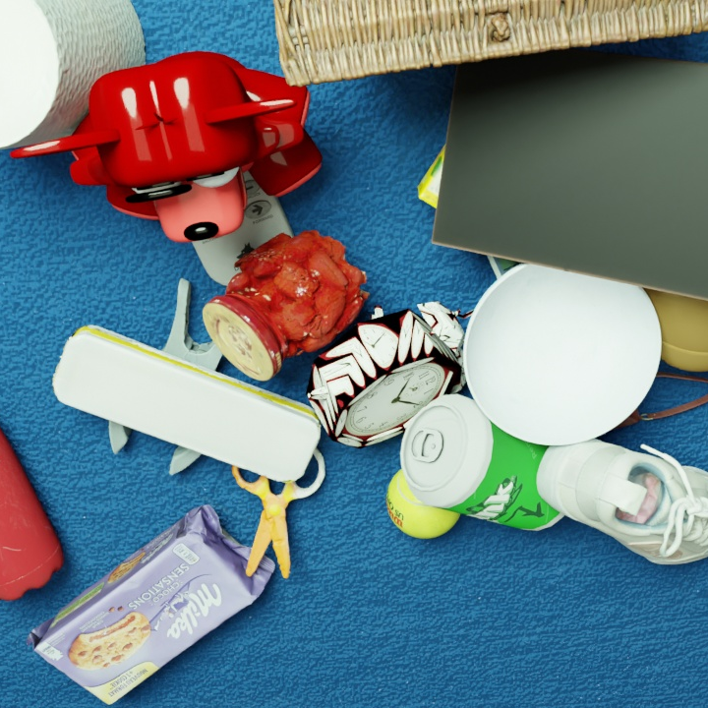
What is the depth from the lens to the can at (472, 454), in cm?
72.2
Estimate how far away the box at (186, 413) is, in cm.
71.7
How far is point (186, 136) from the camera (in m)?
0.509
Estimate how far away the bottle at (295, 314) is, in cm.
67.2
